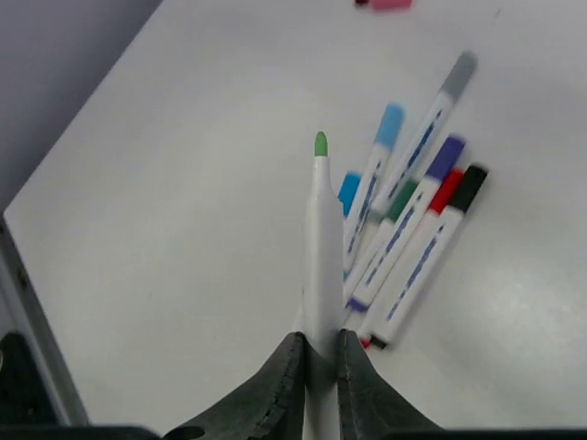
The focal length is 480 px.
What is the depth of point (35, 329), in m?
0.442
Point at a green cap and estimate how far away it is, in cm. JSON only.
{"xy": [408, 189], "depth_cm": 29.3}
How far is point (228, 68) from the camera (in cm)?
41.2
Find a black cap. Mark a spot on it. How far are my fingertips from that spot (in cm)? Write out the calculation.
Where the fingertips would meet: pixel (322, 342), depth ≈ 14.9 cm
Black cap: pixel (475, 175), depth ≈ 27.4 cm
Forward = object depth − fingertip depth = 27.4 − 14.9 = 12.5 cm
Right of the fingertips ≈ 8.3 cm
Down from the fingertips ≈ -8.0 cm
Straight-line distance = √(forward² + right² + down²) = √(12.5² + 8.3² + (-8.0)²) = 17.0 cm
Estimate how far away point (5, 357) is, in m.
0.442
